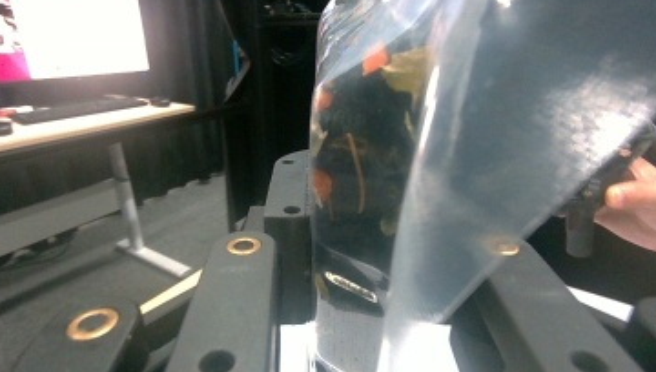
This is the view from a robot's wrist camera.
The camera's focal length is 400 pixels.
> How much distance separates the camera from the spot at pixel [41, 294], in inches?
63 in
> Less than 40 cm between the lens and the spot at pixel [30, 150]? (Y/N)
N
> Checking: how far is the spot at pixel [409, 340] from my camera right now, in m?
0.08 m
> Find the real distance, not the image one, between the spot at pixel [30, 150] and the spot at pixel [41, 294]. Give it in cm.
93 cm
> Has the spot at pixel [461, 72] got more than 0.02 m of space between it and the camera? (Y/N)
Y
